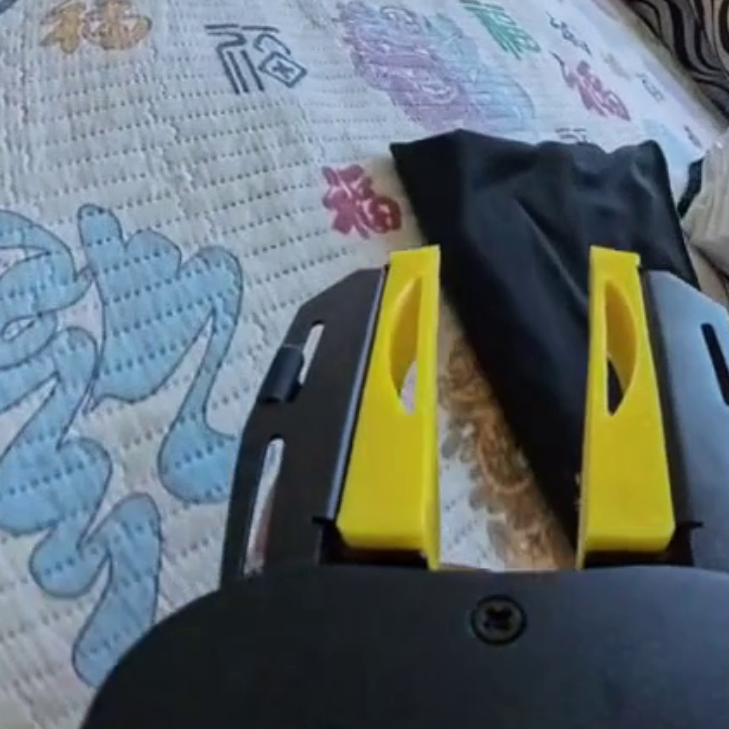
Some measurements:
The estimated depth of pixel 501,299 from the camera is 23.8 centimeters.
The estimated depth of pixel 636,627 from the camera is 4.7 centimeters.
The estimated depth of pixel 650,410 from the camera is 7.2 centimeters.
The estimated depth of pixel 128,367 from the camera is 18.6 centimeters.
The estimated depth of pixel 294,49 from the camera is 27.9 centimeters.
